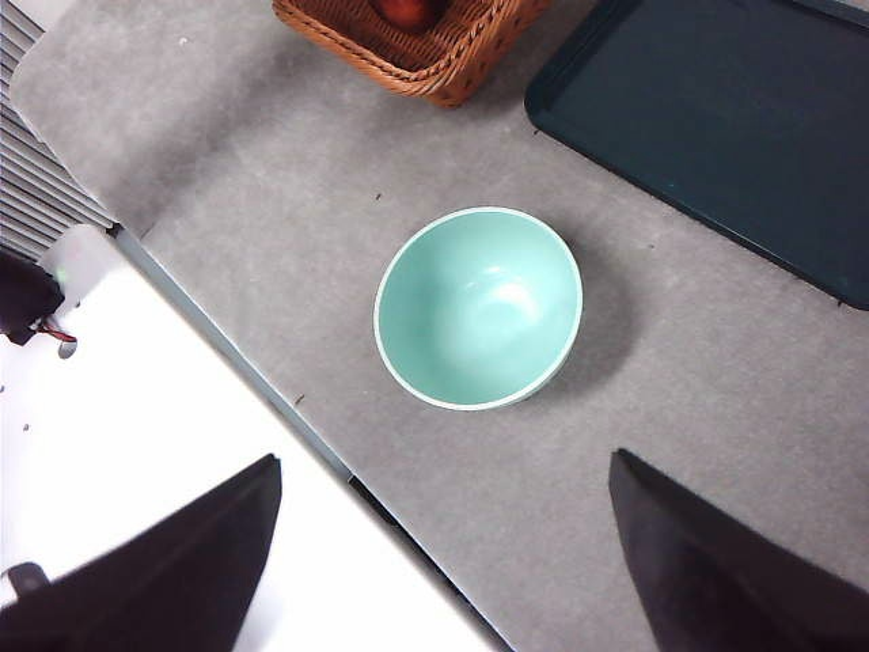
The horizontal and vertical correction to target the dark tray seen at x=725, y=105 is 18 cm right and 6 cm up.
The gripper's remaining advance to be level with the dark tray seen at x=725, y=105 is 30 cm.
Centering the claw on the basket seen at x=441, y=64 means moving it 0 cm left and 8 cm up.
The lateral correction needed for the teal bowl seen at x=478, y=306 is to the right.
